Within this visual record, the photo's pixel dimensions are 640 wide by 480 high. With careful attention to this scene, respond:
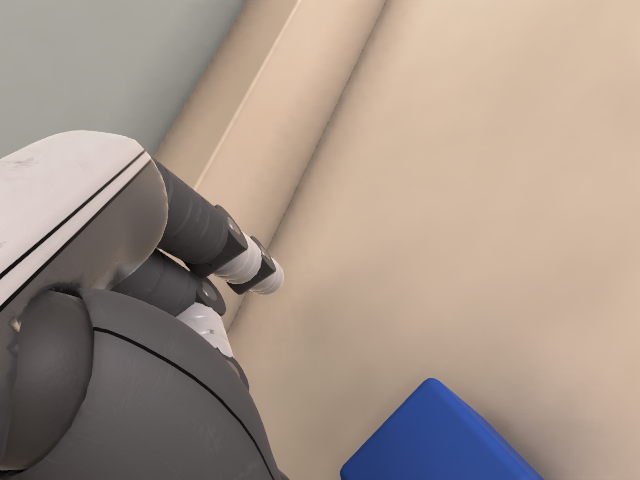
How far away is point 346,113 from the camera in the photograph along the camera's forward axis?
40.0 centimetres

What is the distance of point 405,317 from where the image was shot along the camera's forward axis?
0.913 ft

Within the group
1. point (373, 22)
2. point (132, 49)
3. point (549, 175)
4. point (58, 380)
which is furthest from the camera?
point (373, 22)

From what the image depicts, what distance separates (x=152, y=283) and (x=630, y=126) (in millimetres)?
226

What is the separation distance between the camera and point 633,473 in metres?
0.191

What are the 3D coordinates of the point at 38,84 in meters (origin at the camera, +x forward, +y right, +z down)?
(0.321, -0.162, -0.089)

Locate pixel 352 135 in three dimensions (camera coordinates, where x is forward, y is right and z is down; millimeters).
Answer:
(382, 22, -72)

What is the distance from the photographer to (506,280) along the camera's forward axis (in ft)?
0.844

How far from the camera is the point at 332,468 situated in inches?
10.13

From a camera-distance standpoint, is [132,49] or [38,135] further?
[132,49]

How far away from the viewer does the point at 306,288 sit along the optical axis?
1.080 ft

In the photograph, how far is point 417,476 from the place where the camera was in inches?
7.14

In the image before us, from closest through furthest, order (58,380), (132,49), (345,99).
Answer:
(58,380) → (132,49) → (345,99)

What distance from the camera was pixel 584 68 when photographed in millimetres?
297

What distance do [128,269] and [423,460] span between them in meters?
0.112

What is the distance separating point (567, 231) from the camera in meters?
0.253

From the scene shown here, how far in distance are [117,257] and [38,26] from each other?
254 mm

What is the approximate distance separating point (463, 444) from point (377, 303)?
0.394 feet

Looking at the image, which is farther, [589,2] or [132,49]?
[132,49]

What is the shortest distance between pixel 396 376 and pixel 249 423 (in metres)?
0.157

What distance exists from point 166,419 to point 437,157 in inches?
10.10

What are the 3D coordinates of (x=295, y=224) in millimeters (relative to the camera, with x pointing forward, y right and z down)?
(366, -16, -10)

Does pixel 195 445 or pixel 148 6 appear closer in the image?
pixel 195 445
